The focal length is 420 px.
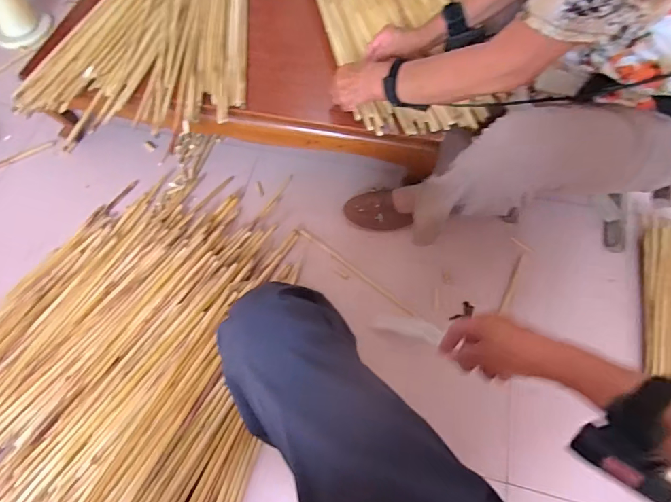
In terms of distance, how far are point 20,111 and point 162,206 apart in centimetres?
30.5

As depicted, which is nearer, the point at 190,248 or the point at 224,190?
the point at 190,248

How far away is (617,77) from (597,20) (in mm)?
127

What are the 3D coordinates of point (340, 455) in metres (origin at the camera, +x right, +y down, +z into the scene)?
(0.002, 0.159, 0.320)

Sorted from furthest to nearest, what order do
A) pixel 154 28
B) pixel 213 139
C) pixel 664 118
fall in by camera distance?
pixel 213 139
pixel 154 28
pixel 664 118

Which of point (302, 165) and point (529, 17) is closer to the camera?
point (529, 17)

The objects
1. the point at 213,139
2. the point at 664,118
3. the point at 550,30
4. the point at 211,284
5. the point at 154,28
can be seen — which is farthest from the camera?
the point at 213,139

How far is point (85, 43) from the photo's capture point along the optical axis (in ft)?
2.694

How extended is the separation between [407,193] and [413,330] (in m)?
0.261

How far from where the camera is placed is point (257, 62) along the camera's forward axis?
849 millimetres

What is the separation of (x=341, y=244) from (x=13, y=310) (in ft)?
2.186

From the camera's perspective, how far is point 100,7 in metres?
0.870

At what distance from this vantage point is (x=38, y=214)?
0.989m

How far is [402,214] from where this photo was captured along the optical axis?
0.859m

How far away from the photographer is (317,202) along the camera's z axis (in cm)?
92.3

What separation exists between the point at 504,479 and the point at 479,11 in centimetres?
77.9

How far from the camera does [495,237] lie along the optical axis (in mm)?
883

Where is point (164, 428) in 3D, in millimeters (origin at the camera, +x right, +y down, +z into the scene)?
(-278, 289, 638)

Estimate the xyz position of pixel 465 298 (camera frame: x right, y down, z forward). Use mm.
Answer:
(240, 92, 816)

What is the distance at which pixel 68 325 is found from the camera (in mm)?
722

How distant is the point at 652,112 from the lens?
0.629 metres

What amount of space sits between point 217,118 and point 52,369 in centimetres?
54.2

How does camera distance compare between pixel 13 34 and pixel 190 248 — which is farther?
pixel 13 34
